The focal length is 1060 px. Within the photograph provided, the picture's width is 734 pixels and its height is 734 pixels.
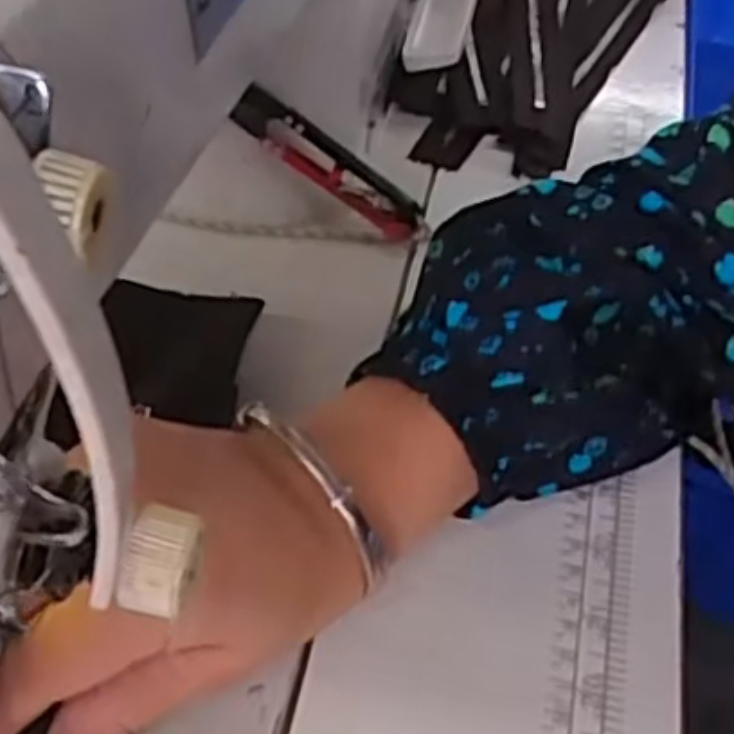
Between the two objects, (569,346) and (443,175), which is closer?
(569,346)

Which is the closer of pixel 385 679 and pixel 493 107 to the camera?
pixel 385 679

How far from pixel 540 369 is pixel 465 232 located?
0.068 metres

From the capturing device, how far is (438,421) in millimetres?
322

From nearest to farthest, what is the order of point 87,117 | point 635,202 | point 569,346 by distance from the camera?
point 87,117 → point 569,346 → point 635,202

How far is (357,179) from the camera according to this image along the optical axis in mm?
407

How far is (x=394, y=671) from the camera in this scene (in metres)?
0.328

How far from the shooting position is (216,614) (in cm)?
26.9

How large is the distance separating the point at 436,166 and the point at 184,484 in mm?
249

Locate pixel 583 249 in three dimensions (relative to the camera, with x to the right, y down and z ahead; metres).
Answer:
(0.071, -0.039, 0.349)

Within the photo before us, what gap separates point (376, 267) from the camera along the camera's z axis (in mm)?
442

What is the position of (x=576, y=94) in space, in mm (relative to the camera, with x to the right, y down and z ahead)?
(103, -135, 523)

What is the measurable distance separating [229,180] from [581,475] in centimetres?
18.3

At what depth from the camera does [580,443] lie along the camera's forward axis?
1.105 ft

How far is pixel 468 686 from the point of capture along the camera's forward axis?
1.074ft

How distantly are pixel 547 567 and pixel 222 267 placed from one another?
177 millimetres

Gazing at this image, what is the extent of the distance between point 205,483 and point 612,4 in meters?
0.410

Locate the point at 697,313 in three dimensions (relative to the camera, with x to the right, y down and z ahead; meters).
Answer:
(0.107, -0.018, 0.350)

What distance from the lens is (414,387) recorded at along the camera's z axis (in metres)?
0.327

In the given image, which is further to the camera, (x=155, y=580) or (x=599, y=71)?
(x=599, y=71)

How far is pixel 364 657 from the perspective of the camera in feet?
1.080

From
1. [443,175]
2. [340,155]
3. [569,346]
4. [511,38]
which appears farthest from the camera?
[511,38]

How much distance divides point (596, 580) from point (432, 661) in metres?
0.062
